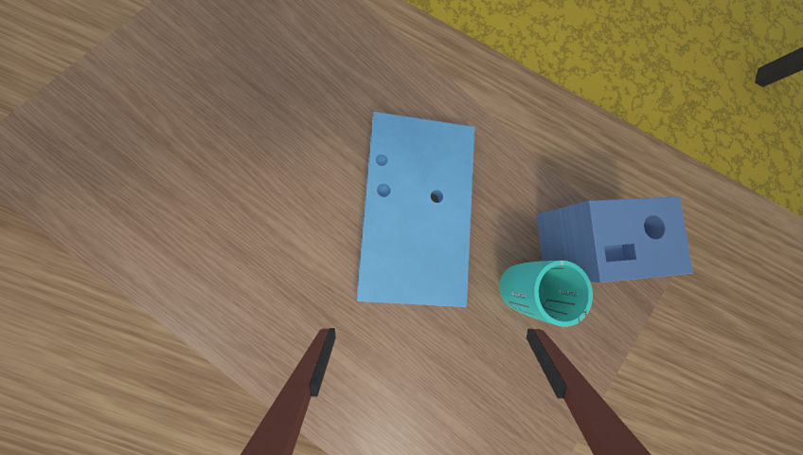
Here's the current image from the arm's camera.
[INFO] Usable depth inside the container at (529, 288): 2.1 inches
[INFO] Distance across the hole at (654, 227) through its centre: 0.8 inches
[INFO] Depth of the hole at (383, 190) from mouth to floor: 0.3 inches
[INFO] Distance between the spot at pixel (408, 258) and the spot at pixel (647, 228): 7.9 inches
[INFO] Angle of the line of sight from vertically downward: 12°
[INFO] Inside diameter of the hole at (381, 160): 0.4 inches
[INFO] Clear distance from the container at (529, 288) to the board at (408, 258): 1.4 inches
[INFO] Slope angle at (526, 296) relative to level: 89°
